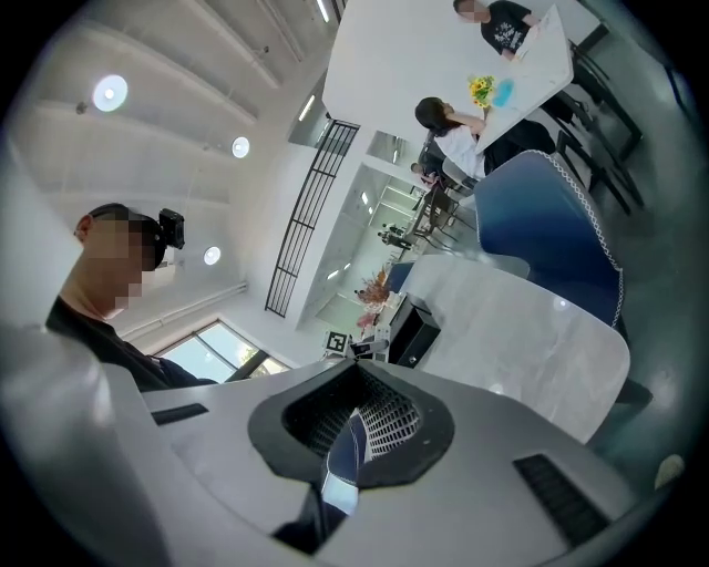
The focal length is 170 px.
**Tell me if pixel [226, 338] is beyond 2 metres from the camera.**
yes

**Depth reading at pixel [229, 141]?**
Depth: 2.94 metres.

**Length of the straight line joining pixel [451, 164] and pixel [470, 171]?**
It's about 0.28 metres.

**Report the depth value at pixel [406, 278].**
It's about 1.24 metres away.

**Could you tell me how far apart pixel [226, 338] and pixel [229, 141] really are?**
Close to 5.09 metres.

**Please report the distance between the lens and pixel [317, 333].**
The camera is 5.00 metres from pixel [317, 333].

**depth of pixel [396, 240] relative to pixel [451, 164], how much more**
Pixel [396, 240] is farther by 3.38 metres.

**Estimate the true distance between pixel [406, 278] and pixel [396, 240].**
Close to 3.56 metres.

